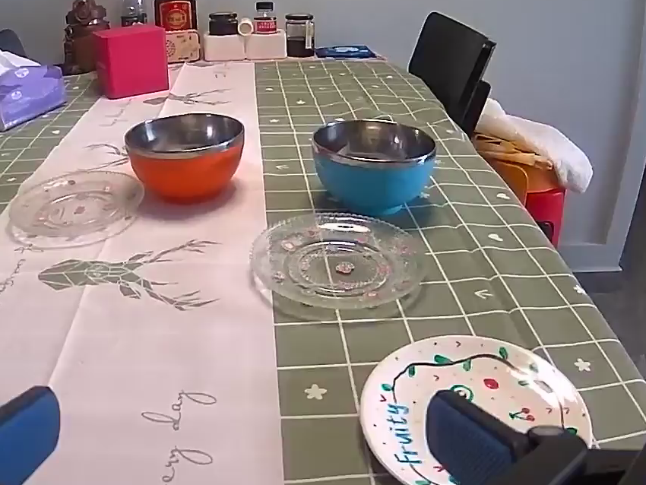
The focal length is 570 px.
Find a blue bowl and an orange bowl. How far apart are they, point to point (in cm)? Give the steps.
Blue bowl: pixel (374, 165), depth ≈ 51.8 cm
Orange bowl: pixel (184, 158), depth ≈ 55.6 cm
Difference across the image ≈ 18.0 cm
Depth difference = 55.6 - 51.8 = 3.8 cm
Straight-line distance = √(difference across the image² + depth difference²) = √(18.0² + 3.8²) = 18.4 cm
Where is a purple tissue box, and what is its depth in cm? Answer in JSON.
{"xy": [23, 93], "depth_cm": 91.0}
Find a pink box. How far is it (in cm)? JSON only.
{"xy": [133, 66], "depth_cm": 100.6}
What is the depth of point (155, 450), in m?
0.33
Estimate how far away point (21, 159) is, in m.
0.77
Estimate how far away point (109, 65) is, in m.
0.99
